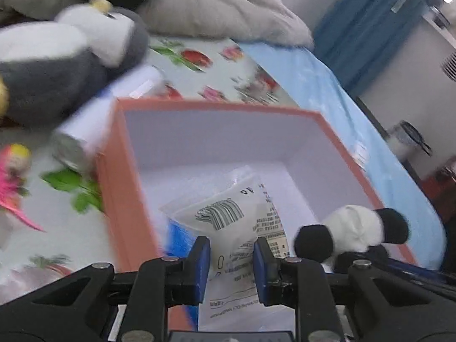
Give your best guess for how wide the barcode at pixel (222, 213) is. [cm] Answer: 1.2 centimeters.
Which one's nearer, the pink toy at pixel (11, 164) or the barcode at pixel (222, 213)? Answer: The barcode.
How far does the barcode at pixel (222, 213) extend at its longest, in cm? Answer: 1.8 centimeters.
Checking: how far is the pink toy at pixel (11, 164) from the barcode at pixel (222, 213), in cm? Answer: 28.2 centimeters.
